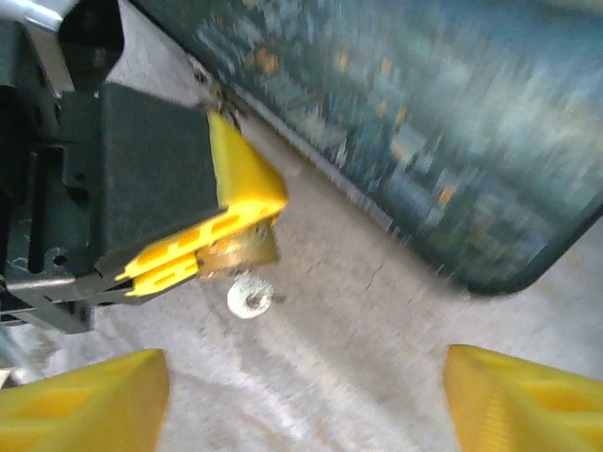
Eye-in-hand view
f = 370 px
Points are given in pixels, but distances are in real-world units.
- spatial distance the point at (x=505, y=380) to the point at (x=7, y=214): 122mm.
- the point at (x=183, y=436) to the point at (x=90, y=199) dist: 137mm.
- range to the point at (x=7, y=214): 93mm.
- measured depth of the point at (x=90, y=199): 104mm.
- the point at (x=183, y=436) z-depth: 182mm.
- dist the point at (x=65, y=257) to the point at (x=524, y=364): 114mm.
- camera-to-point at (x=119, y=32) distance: 145mm.
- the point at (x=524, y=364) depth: 78mm.
